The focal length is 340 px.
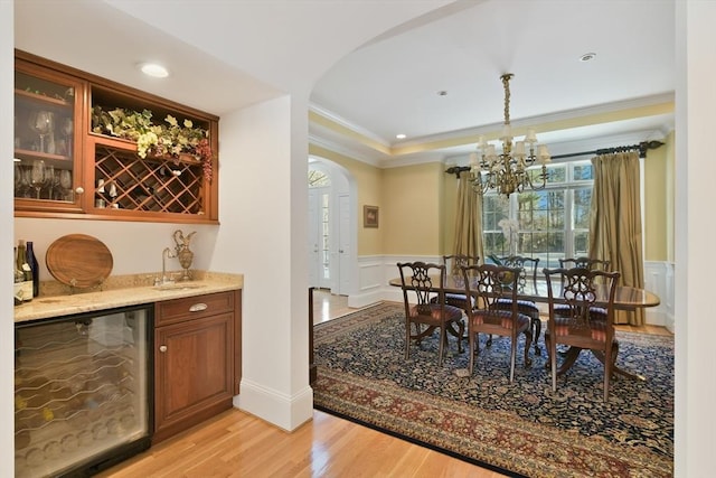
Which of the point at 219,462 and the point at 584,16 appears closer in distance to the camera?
the point at 219,462

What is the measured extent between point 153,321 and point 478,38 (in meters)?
3.13

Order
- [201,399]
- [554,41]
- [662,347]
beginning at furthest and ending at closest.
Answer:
[662,347], [554,41], [201,399]

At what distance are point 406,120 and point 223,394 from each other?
13.1 feet

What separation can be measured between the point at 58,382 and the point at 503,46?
3.81 m

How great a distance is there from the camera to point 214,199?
2.61 m

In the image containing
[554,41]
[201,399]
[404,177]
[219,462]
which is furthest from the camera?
[404,177]

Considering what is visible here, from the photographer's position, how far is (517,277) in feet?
9.27

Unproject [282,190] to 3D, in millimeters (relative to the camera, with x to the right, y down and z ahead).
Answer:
(-508, -323, 2275)

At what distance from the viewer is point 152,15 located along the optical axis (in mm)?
1548

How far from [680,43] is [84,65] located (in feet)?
8.69

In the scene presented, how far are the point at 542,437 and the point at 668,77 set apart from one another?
373cm

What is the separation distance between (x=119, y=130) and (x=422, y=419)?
2.73 metres

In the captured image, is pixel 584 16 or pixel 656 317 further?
pixel 656 317

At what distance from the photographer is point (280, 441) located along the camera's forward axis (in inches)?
82.5

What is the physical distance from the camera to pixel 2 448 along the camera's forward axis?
1246 mm

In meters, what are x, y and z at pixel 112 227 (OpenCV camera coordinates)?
(-1.71, -0.08, 2.36)

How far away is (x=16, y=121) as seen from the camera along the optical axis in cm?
174

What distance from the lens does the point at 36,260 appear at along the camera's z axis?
1966 mm

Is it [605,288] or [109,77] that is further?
[605,288]

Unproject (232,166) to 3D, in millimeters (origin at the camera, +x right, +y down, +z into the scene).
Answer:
(-953, -550, 2562)

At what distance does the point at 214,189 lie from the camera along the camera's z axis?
262 cm
